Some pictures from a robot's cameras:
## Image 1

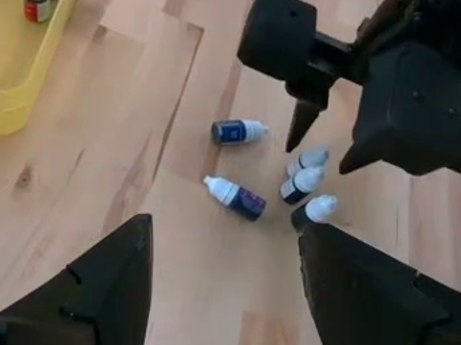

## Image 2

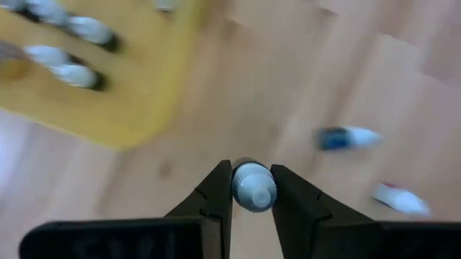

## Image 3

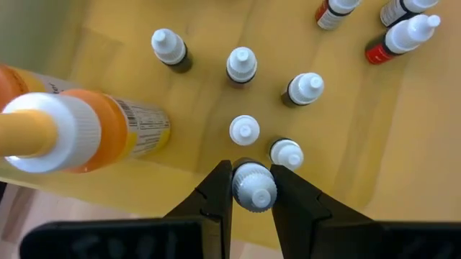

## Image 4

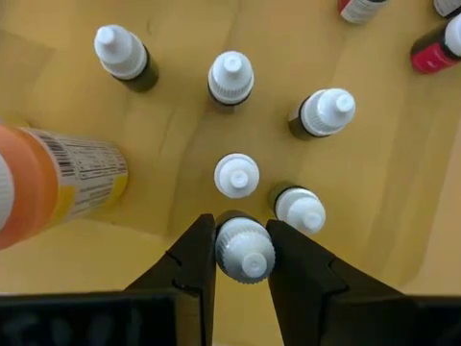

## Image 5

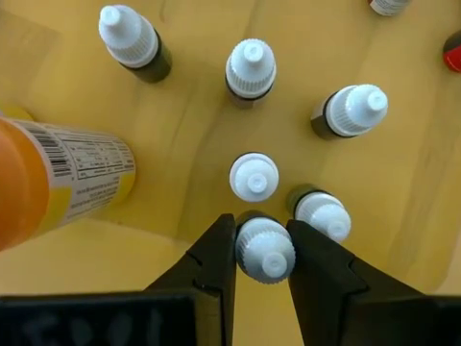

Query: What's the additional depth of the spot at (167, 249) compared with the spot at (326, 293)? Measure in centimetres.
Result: 7.6 centimetres
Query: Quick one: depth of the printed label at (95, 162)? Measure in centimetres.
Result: 10.3 centimetres
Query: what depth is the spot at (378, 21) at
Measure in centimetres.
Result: 13.9 centimetres
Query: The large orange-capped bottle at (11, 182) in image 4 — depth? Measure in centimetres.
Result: 7.1 centimetres
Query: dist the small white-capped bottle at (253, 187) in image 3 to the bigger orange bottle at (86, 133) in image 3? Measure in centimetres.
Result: 6.2 centimetres
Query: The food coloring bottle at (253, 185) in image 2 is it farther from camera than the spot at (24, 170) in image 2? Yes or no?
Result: no
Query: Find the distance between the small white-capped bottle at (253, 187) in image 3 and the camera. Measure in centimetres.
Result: 8.3 centimetres
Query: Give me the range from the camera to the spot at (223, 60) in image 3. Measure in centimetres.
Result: 16.9 centimetres
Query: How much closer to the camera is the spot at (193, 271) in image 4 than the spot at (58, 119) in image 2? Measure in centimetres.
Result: 16.4 centimetres
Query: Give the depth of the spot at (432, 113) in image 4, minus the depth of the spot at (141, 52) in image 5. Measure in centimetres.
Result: 4.8 centimetres
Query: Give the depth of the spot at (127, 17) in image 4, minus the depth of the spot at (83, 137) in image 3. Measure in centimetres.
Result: 7.2 centimetres
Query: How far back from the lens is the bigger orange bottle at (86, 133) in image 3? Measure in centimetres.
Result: 8.1 centimetres
